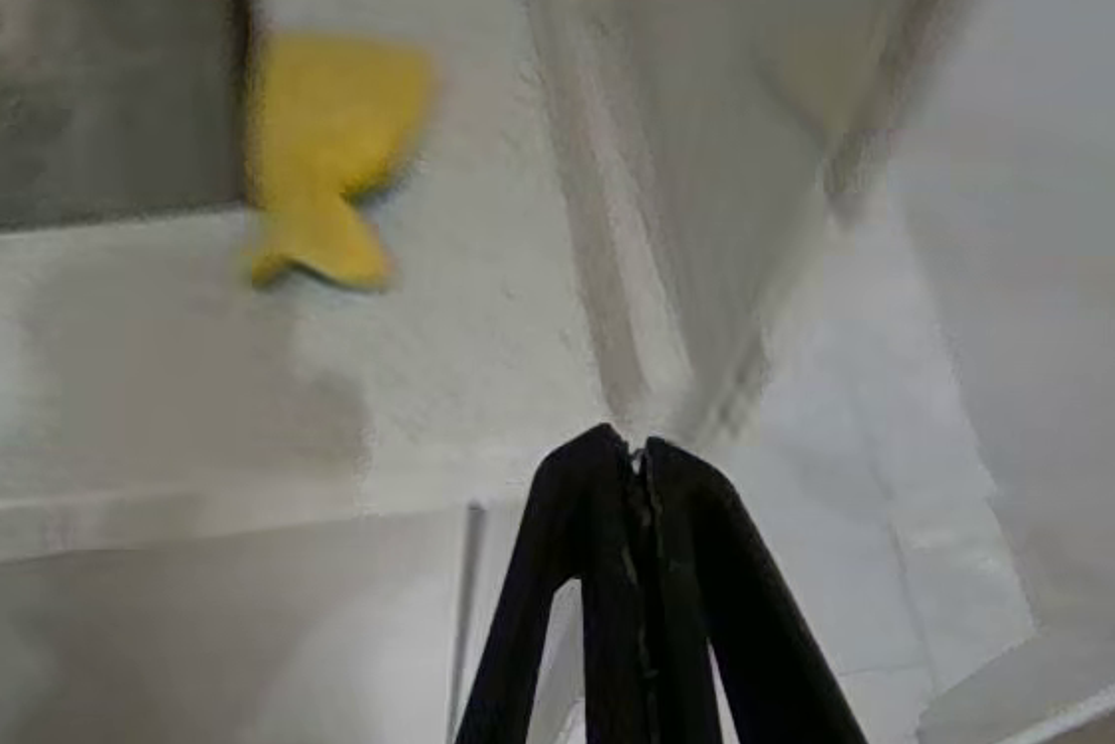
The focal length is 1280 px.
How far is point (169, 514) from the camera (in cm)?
40.0
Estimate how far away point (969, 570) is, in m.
0.576
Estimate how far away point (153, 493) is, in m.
0.389
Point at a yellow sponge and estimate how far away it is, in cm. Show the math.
Pixel: (342, 92)
Edge pixels: (249, 154), (395, 169)
Size in the image = √((395 - 249)² + (169 - 154)²) = 147 px
Actual size ≈ 4.8 cm
Depth = focal length · actual size / size in the image = 1280 · 4.8 / 147 = 41.8 cm
